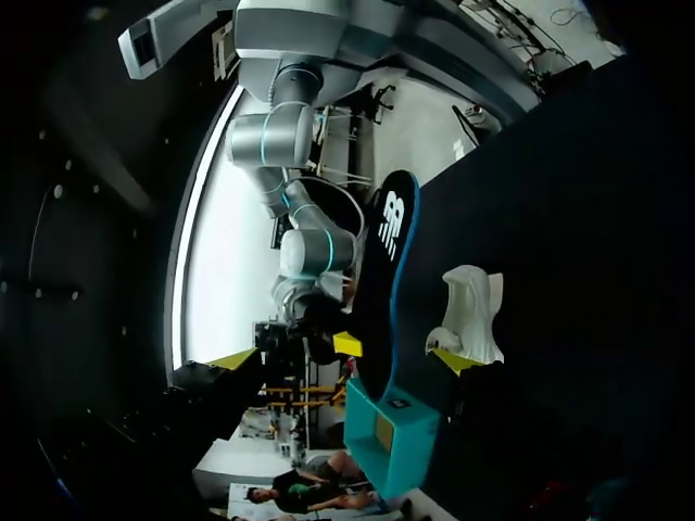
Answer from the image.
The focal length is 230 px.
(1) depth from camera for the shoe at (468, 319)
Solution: roughly 35.6 centimeters
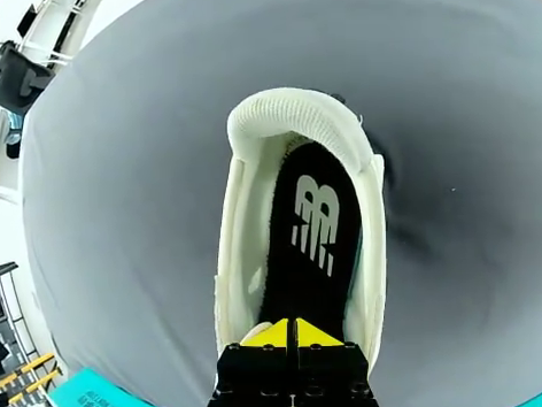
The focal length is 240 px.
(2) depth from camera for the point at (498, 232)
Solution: roughly 13.7 centimeters
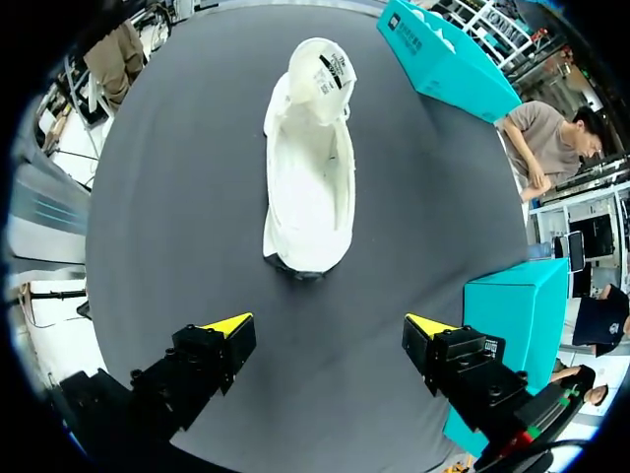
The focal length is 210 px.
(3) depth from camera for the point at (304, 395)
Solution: roughly 22.1 centimeters
